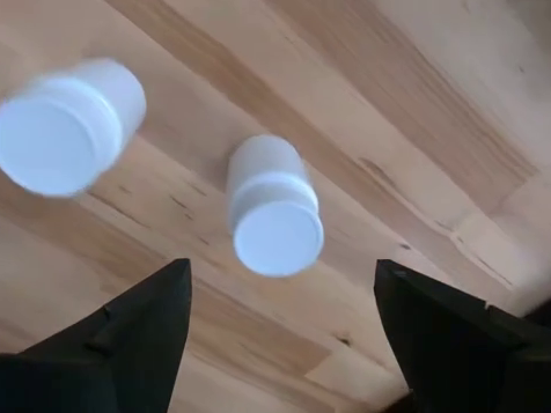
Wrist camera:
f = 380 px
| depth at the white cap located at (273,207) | 0.14 m |
